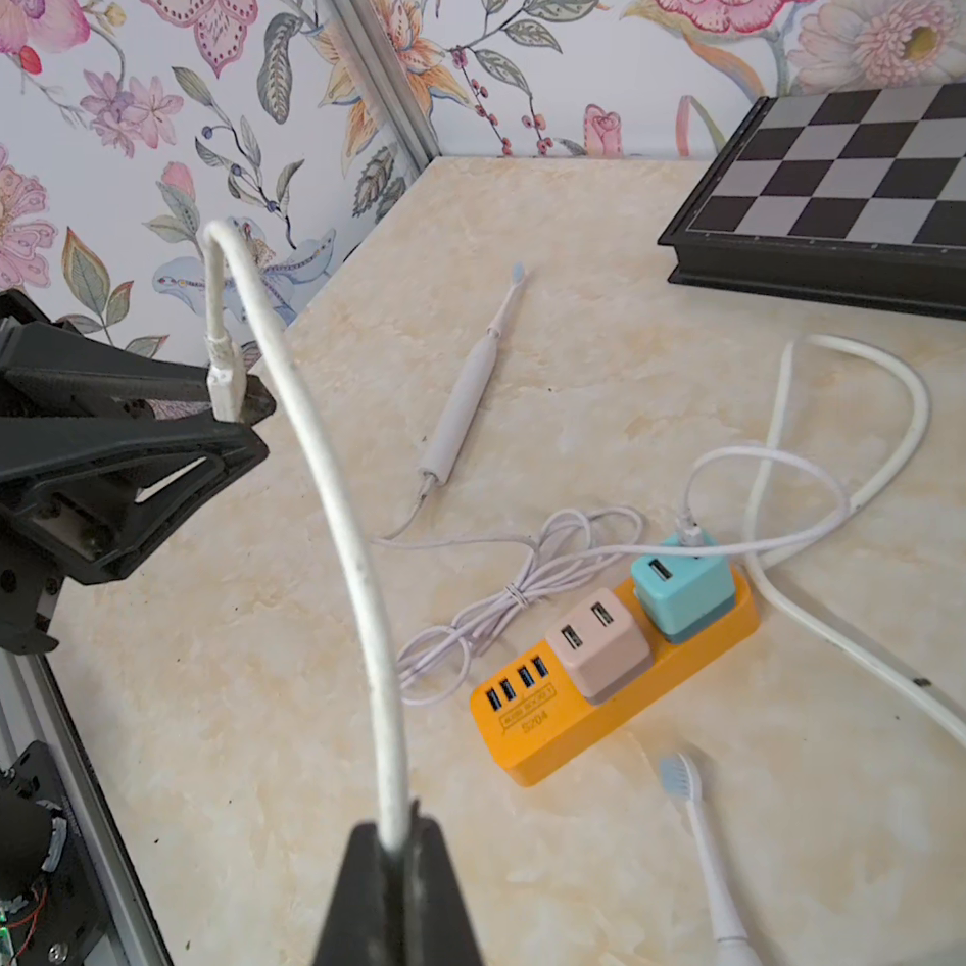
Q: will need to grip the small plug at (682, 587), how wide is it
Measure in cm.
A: 4.9 cm
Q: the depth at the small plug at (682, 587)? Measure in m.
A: 0.320 m
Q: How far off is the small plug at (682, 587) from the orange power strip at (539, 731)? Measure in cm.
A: 10.4 cm
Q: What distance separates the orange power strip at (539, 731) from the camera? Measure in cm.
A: 36.1 cm
